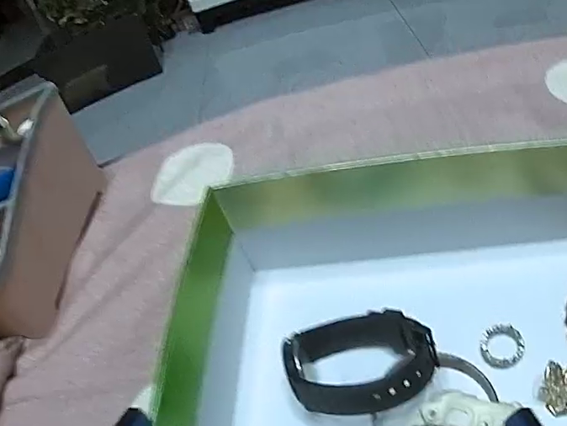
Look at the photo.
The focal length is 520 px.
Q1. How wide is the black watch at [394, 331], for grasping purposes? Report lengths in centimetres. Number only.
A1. 6.7

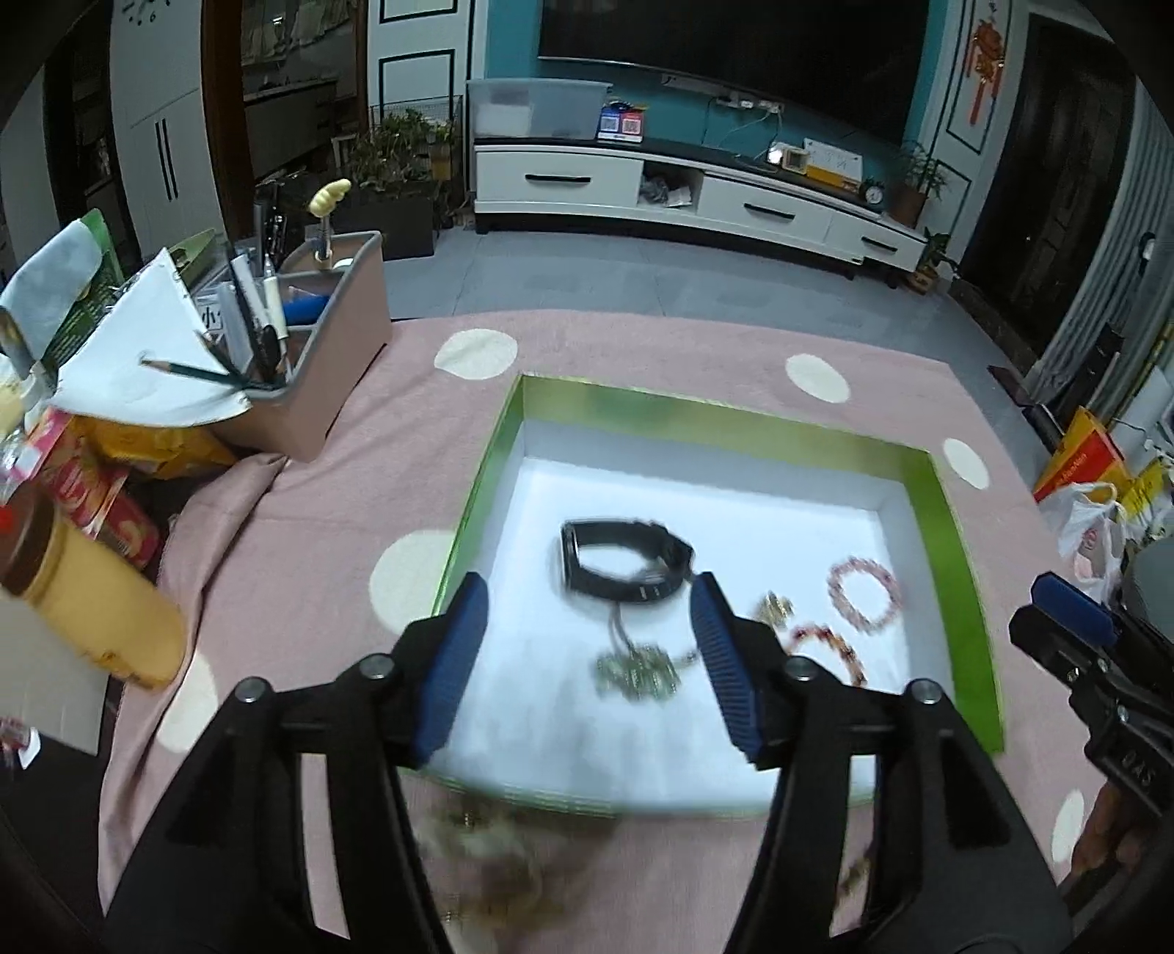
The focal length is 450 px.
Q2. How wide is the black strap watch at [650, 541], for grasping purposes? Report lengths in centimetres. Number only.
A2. 6.8

